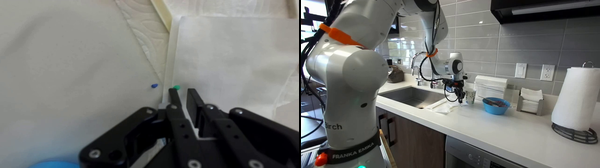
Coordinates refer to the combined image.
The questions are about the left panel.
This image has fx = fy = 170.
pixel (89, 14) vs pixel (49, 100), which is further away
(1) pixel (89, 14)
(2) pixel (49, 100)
2

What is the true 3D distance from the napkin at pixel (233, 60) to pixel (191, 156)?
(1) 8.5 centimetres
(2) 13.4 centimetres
2

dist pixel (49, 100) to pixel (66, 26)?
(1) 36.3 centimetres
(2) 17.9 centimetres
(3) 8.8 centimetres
3

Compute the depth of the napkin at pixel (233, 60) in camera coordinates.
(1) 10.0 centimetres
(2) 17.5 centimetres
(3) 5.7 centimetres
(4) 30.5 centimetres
2

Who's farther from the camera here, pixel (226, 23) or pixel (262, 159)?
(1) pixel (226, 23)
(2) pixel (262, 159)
1

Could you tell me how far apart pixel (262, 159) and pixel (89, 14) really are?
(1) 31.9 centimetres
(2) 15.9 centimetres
2

